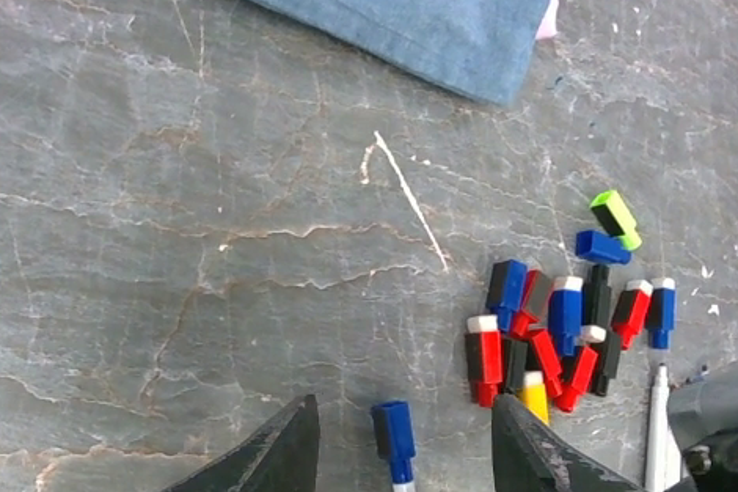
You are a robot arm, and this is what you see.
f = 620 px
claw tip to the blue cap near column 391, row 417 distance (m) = 0.100
